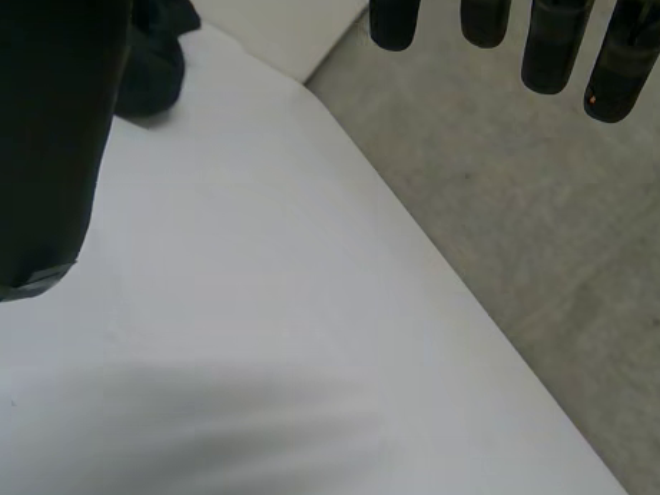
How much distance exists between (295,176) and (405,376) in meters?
0.266

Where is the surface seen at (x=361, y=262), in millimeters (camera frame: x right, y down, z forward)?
(32, 15, 559)

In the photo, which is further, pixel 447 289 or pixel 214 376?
pixel 447 289

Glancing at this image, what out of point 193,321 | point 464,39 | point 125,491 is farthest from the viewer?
point 464,39

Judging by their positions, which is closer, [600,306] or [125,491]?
[125,491]

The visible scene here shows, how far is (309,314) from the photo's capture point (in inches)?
16.39

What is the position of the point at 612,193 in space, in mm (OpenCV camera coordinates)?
(347, -66, 669)

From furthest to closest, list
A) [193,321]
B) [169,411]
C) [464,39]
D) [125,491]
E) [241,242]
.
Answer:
1. [464,39]
2. [241,242]
3. [193,321]
4. [169,411]
5. [125,491]

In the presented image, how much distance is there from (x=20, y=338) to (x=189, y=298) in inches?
4.08

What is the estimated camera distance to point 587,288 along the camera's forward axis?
671 mm

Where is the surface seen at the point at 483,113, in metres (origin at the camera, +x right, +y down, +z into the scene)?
(0.220, -0.192, 0.795)

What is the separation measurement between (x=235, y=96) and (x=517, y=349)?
1.543 feet

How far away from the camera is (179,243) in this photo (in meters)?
0.370

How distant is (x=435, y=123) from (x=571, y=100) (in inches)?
7.90

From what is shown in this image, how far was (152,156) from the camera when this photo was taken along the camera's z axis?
0.428m

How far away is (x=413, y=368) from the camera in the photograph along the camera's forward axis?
1.519ft

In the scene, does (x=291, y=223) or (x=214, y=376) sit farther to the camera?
(x=291, y=223)

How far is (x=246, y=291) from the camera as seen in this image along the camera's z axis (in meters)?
0.381

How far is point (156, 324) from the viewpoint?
30.3cm

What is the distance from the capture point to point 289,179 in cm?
59.7

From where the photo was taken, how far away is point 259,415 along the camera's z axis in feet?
0.993

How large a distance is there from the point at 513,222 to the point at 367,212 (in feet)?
0.673

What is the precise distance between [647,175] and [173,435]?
2.029 ft
